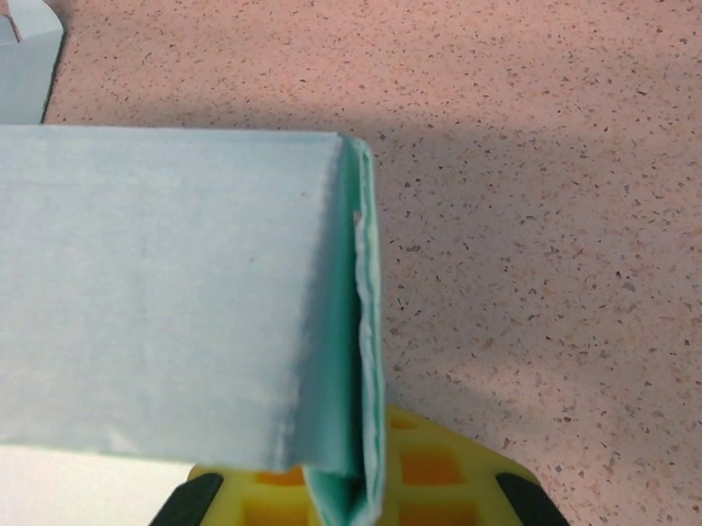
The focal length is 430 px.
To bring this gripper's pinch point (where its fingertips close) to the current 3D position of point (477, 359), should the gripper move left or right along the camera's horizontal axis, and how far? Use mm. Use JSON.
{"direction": "right", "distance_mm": 56}

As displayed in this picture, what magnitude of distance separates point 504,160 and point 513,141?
0.014 m

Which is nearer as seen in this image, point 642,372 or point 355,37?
point 642,372

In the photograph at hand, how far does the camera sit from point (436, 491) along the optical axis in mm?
59

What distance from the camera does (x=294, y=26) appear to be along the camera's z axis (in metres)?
0.297

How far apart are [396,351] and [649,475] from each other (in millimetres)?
112

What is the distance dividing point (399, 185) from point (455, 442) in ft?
0.593

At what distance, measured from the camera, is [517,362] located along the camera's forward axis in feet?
0.631

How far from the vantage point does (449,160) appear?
0.238 meters

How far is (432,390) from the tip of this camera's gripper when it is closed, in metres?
0.107

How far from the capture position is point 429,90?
258 millimetres

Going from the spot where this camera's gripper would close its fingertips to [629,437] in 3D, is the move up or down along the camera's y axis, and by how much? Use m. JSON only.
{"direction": "down", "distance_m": 0.036}

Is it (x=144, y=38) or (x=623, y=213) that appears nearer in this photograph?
(x=623, y=213)

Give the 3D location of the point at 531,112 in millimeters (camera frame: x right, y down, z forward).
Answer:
(101, -88, 242)

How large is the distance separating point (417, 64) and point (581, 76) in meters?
0.096

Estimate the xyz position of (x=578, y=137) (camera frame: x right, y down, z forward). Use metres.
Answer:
(0.123, -0.071, 0.232)

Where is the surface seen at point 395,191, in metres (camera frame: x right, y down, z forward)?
(0.023, -0.042, 0.235)

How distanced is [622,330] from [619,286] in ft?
0.069

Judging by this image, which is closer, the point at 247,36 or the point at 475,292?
the point at 475,292

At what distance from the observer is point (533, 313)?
19.9 cm

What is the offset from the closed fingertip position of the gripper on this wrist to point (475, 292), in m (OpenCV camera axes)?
(0.058, -0.023, 0.114)

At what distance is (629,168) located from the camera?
0.220 m

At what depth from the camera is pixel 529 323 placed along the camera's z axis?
198 millimetres

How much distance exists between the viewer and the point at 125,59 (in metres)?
0.309

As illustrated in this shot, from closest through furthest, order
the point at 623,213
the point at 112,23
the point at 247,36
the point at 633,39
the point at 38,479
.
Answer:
the point at 38,479 < the point at 623,213 < the point at 633,39 < the point at 247,36 < the point at 112,23

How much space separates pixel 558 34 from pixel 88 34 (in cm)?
33.8

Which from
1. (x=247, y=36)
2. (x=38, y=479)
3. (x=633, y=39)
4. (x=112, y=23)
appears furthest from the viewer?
(x=112, y=23)
